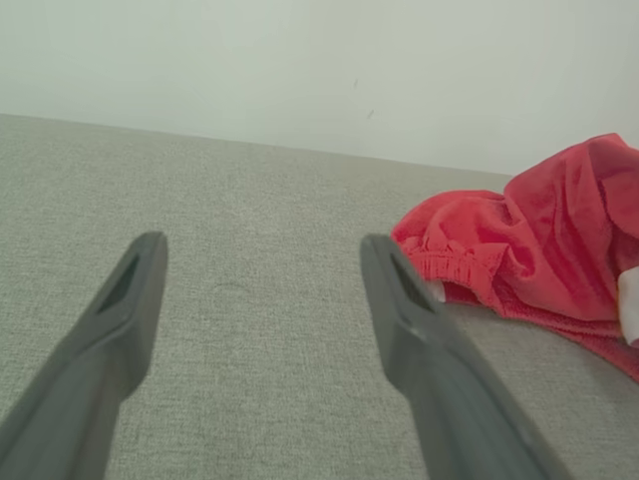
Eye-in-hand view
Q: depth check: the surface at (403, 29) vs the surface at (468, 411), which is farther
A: the surface at (403, 29)
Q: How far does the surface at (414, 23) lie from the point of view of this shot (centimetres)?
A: 61.1 cm
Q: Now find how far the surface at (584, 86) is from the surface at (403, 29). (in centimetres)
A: 28.0 cm
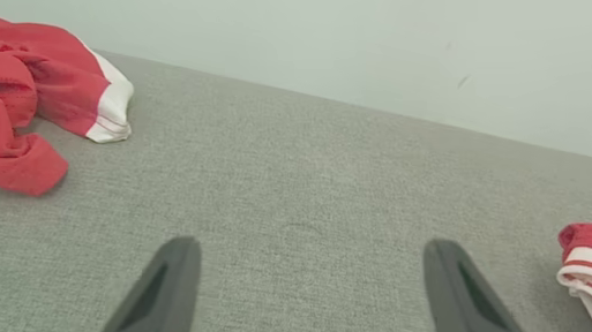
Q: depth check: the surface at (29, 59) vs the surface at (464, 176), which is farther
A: the surface at (464, 176)
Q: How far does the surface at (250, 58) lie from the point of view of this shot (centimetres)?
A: 67.1 cm
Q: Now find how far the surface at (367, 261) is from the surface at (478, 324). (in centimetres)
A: 20.3 cm
